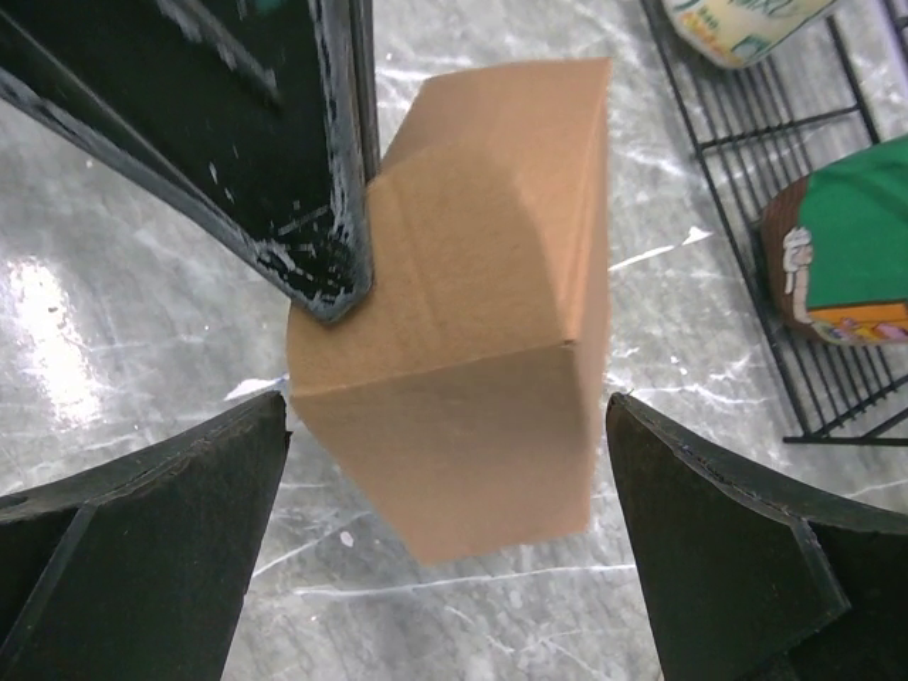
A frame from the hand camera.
Prompt: From fingertips to the black base rail @ (758, 138), what's the distance (mm)? Format: JSON
Response: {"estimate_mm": 382}

Prompt: What lateral correction lines the TCP up with the paper box @ (451, 396) (mm)? Format: JSON Use signs: + is right.
Response: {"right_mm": 3}

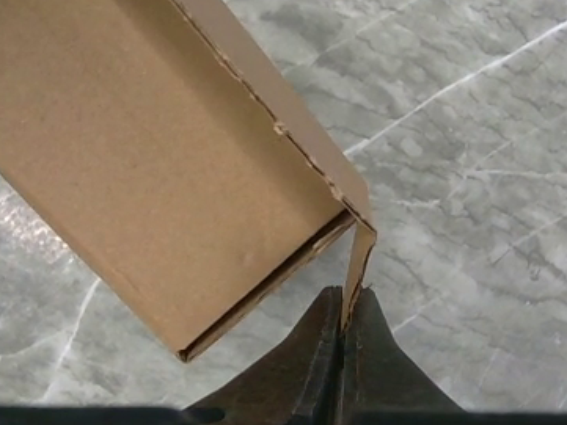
Prompt: From fingertips to the box @ (47, 14), what's the distance (mm)? Format: JSON
Response: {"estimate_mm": 93}

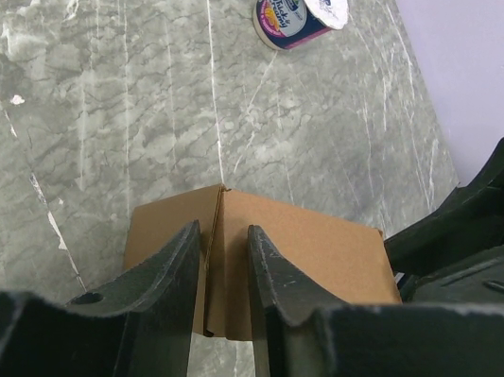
Prompt: From fingertips to the box @ (340, 252), what's the distance (mm)? Format: JSON
Response: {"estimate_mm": 66}

